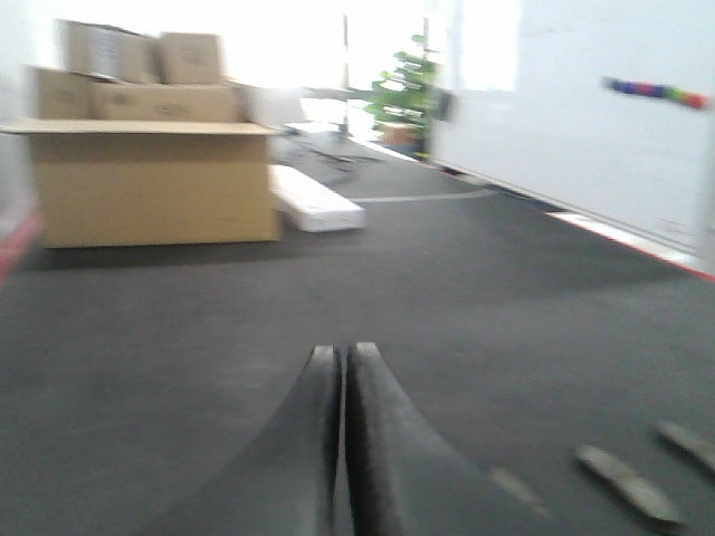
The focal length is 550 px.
(1) Estimate, in the real 3D scene, the distance from the point at (686, 40) to the point at (416, 245). Report lengths in cm.
Solution: approx. 67.2 cm
(2) What is the direct line distance between the point at (92, 139) and the point at (59, 341)? Report lengths in cm.
Solution: approx. 43.1 cm
(3) Depth reading at the point at (686, 40)? Report lengths in cm.
Solution: approx. 110.6 cm
